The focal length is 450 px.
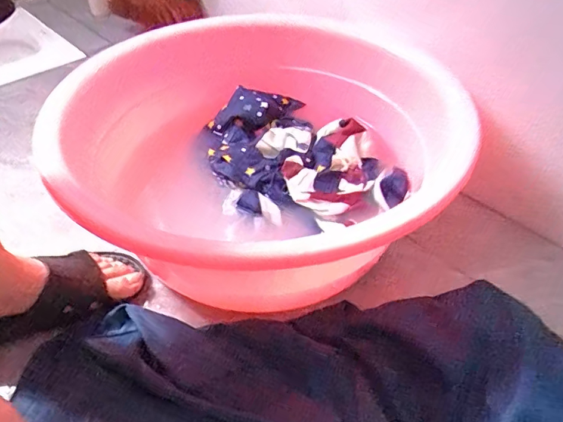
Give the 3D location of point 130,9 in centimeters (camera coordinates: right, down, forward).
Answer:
(-35.2, -47.0, 103.4)

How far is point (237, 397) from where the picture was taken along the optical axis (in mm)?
458

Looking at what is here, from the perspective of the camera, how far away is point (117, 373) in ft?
1.56

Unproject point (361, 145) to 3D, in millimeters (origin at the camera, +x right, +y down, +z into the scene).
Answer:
(110, -90, 623)

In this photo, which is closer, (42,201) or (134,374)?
(134,374)

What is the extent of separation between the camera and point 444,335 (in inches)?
18.89

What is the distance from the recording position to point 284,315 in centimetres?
51.9

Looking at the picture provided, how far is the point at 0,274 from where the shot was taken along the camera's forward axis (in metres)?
0.44

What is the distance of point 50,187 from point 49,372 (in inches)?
8.09

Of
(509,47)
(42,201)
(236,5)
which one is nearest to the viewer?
(509,47)

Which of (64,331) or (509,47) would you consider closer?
(509,47)

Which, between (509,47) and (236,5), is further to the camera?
(236,5)

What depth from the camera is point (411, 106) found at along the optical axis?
63.1cm

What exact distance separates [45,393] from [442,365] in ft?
1.35

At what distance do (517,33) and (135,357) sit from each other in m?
0.49

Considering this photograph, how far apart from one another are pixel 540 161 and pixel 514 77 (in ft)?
0.47

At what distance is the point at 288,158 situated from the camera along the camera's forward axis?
1.960 feet

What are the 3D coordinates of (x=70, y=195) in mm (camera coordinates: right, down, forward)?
(-196, -15, 411)

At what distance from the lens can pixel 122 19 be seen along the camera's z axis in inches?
42.17

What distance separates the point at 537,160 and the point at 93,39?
105.3 cm

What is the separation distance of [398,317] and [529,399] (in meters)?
0.14

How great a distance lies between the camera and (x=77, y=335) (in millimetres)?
494

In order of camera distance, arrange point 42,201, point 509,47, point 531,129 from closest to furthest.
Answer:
1. point 509,47
2. point 531,129
3. point 42,201
